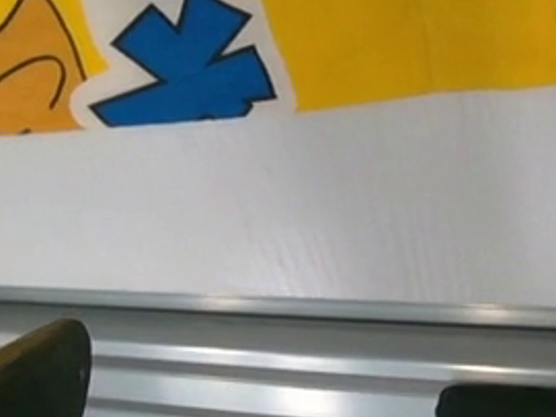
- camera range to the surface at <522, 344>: 292 mm.
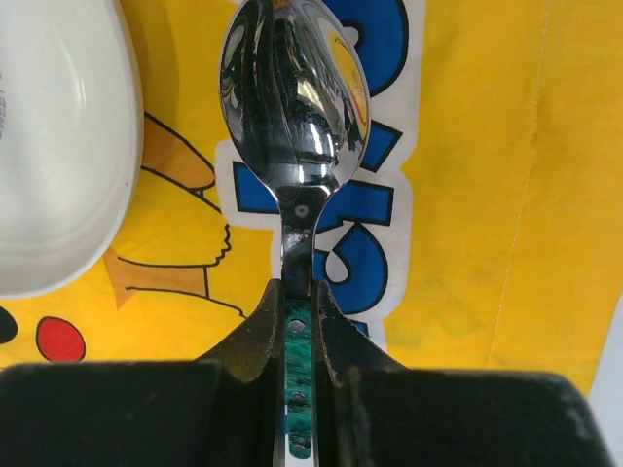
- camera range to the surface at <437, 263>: 161 mm.
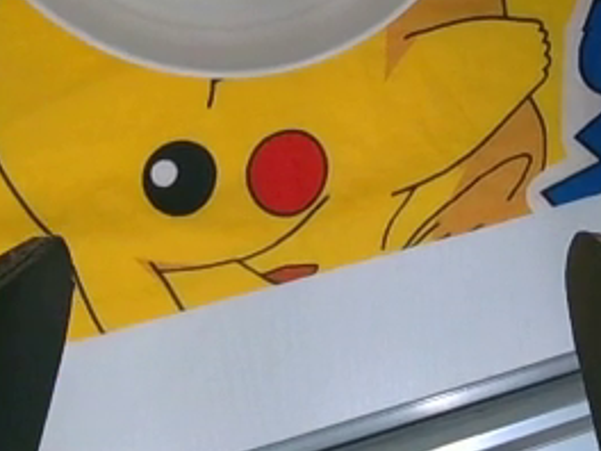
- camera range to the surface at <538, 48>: 374 mm.
